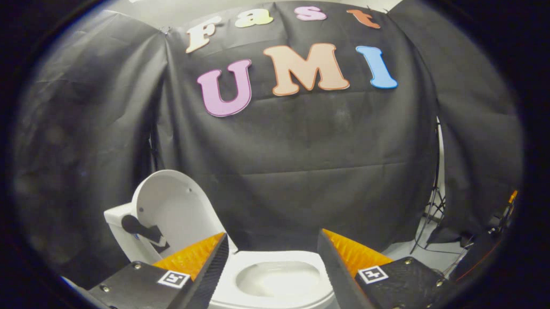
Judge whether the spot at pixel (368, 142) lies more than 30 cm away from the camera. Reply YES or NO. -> YES.
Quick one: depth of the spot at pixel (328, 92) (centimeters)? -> 64.9
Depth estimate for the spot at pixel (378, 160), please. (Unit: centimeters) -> 62.1
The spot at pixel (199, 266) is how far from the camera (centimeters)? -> 7.3
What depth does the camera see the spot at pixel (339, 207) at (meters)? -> 0.643
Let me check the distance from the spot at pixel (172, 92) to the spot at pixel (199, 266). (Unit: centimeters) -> 92.6
